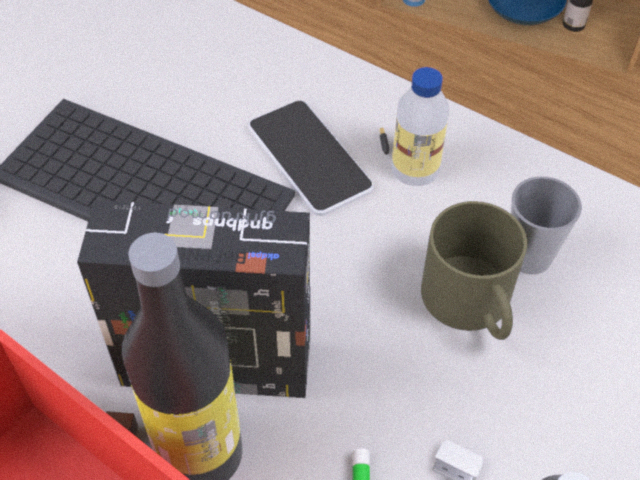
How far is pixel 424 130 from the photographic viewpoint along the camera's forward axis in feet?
3.08

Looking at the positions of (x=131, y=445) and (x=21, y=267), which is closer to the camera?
(x=131, y=445)

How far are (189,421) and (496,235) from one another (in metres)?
0.37

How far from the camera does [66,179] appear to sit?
0.99 metres

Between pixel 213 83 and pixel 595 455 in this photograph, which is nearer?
pixel 595 455

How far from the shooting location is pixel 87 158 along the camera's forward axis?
1.01 metres

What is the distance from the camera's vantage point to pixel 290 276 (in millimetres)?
696

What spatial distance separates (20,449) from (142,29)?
562mm

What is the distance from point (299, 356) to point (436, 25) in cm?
161.5

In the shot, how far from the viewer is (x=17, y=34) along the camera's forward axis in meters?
1.15

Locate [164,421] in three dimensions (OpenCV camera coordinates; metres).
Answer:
(-0.116, 0.135, 0.691)

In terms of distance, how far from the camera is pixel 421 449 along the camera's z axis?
0.82 metres

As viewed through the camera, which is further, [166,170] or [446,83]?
[446,83]

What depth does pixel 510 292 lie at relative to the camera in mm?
873

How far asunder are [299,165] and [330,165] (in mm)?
34

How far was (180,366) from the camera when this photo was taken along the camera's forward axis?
2.104 ft

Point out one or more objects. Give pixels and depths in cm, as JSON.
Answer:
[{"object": "mug", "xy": [473, 252], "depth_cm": 93.9}, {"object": "keyboard", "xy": [125, 168], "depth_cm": 99.8}]

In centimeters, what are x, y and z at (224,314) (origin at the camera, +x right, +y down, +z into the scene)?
(-7.7, 6.0, 74.6)
